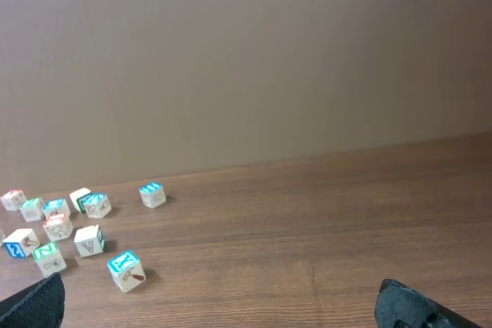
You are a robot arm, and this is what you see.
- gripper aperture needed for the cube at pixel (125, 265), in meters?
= 0.032
